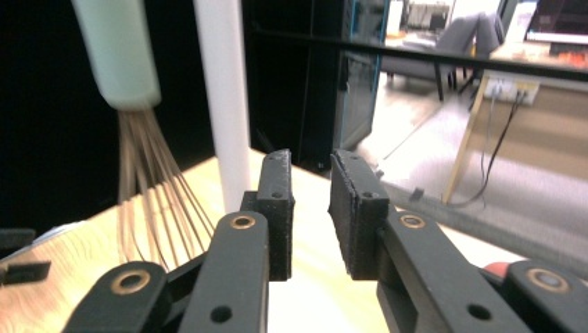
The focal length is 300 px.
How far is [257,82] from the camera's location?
1534 millimetres

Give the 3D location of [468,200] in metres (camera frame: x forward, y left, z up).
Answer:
(1.623, -0.947, -0.185)

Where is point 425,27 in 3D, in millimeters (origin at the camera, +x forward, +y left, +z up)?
(4305, -1896, 2002)

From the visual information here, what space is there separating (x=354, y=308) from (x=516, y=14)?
3.892 metres

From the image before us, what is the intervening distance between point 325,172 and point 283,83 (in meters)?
0.574

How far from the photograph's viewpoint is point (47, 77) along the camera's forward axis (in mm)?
923

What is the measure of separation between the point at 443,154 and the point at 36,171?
2148 millimetres

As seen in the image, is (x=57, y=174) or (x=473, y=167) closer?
(x=57, y=174)

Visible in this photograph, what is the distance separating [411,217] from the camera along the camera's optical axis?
7.4cm

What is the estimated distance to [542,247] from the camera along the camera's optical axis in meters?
1.325

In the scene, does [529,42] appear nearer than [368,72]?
Yes

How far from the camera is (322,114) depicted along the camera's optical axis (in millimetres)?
1573

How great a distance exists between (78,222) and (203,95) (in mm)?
717

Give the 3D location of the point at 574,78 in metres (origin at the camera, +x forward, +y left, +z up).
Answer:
(0.802, -0.753, 0.235)

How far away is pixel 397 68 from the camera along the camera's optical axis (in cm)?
301.4

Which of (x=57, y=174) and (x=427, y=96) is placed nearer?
(x=57, y=174)

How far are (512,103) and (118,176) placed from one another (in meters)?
1.620

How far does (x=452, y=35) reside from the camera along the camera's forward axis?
9.332 feet

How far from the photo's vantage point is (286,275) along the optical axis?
0.084 meters

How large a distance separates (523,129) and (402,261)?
1.508 meters

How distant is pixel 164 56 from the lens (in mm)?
1167

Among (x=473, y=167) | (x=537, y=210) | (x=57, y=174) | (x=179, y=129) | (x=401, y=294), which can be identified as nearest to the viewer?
(x=401, y=294)

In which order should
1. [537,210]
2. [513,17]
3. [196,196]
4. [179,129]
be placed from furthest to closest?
[513,17] → [537,210] → [179,129] → [196,196]
